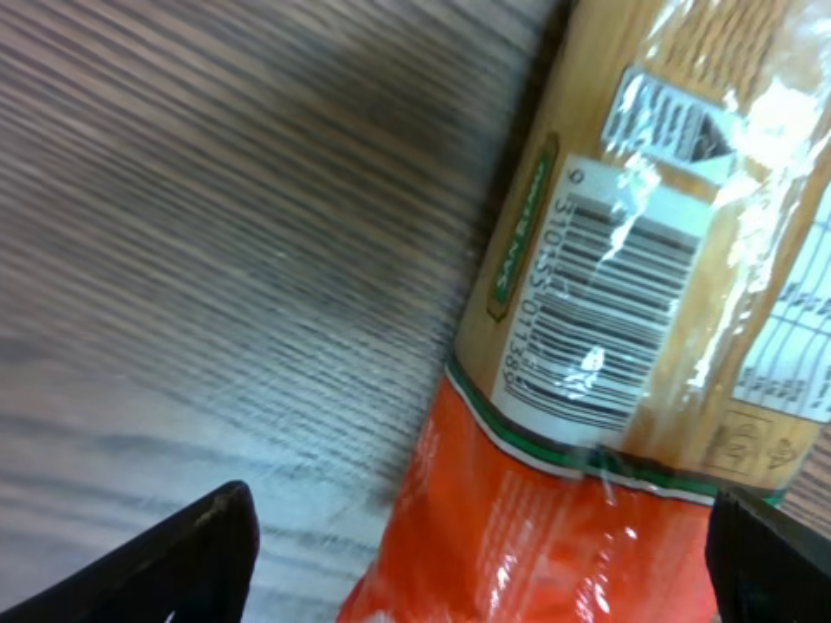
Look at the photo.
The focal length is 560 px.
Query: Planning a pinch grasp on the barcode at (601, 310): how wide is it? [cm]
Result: 2.5 centimeters
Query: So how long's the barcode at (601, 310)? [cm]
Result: 3.8 centimeters
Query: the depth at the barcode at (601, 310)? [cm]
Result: 9.8 centimeters
